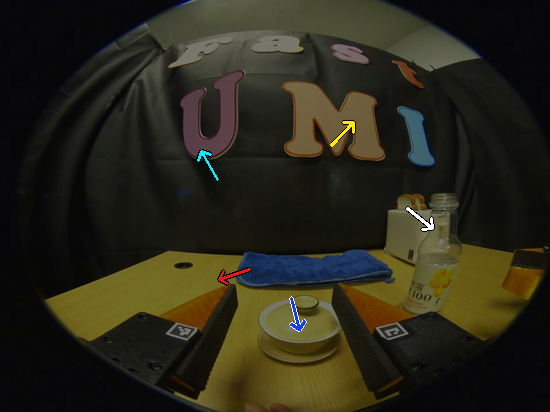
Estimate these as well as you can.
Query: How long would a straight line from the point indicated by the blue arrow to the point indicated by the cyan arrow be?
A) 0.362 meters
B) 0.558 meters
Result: B)
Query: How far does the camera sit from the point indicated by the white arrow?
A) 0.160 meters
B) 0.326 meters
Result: A)
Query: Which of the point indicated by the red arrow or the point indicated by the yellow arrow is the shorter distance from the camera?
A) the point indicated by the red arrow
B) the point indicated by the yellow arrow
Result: A)
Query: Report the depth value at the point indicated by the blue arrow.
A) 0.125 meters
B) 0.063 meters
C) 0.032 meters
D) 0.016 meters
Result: A)
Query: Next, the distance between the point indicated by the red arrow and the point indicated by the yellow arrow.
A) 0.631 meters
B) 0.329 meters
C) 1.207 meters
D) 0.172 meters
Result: A)
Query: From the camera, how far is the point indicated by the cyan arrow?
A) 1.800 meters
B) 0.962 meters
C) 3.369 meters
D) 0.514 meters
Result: D)
